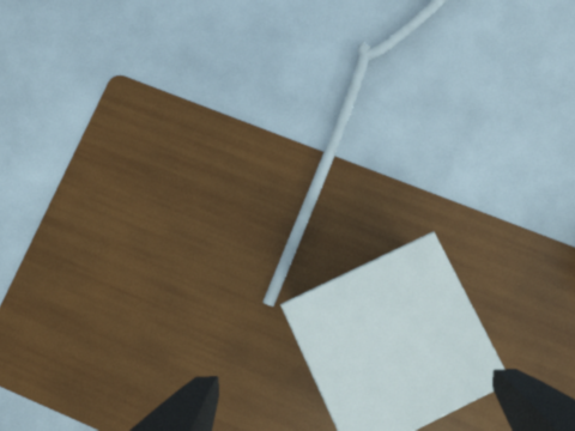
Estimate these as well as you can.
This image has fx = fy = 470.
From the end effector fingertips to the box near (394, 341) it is 10.2 centimeters.
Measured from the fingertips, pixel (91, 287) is 22.4 centimeters away.
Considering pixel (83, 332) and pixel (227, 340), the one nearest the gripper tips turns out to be pixel (227, 340).
